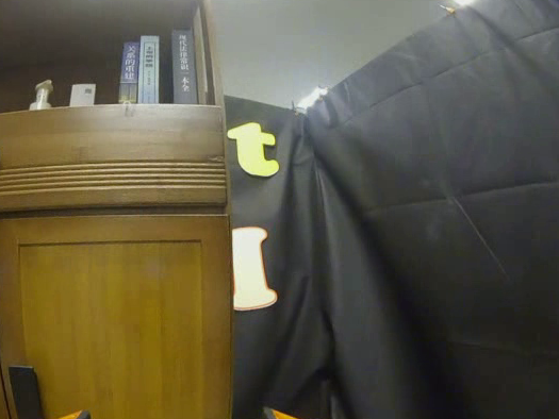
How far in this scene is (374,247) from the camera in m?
1.094

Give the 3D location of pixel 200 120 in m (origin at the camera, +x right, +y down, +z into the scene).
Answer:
(-0.088, -0.125, 0.398)

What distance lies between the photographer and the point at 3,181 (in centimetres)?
28.8

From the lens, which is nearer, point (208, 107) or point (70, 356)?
point (70, 356)

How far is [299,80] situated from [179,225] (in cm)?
152.8

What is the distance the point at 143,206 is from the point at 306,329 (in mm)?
1029

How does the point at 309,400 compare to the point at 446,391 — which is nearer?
the point at 446,391

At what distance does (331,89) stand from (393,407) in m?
1.338

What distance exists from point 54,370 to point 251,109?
1.446 metres

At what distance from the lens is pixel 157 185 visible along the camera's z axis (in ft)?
1.165

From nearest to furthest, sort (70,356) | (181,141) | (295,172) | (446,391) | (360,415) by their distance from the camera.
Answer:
1. (70,356)
2. (181,141)
3. (446,391)
4. (360,415)
5. (295,172)

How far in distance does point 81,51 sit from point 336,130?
3.180ft

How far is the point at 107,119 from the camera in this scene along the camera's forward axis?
0.354 m

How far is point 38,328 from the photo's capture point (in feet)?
0.893

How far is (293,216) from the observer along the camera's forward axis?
1.385m

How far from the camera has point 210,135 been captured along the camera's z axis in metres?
0.397

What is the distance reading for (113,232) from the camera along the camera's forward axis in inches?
12.83

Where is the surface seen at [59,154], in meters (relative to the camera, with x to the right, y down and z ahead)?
(-0.236, -0.081, 0.321)

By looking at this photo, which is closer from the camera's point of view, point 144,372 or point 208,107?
point 144,372

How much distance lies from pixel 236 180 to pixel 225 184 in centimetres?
91.8

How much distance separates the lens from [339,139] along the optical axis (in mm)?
1321

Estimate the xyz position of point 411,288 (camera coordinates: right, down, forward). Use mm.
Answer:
(388, 228, 905)

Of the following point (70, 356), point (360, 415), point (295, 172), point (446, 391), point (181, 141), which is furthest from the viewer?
point (295, 172)
